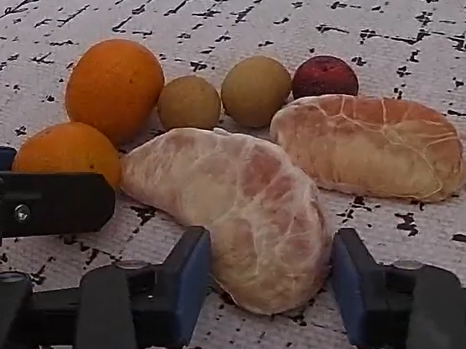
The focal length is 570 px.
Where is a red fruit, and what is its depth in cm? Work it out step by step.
Location: (323, 74)
Opposite edges: (293, 78), (355, 74)
Span in the image = sqrt((355 - 293)**2 + (78 - 74)**2) = 62 px
True span ~ 2.4 cm
Depth = focal length * true span / span in the image = 570 * 2.4 / 62 = 22.1 cm
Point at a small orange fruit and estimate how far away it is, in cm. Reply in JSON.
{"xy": [115, 84], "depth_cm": 20.9}
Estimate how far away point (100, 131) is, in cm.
21.1
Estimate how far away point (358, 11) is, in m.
0.278
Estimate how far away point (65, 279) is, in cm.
17.6
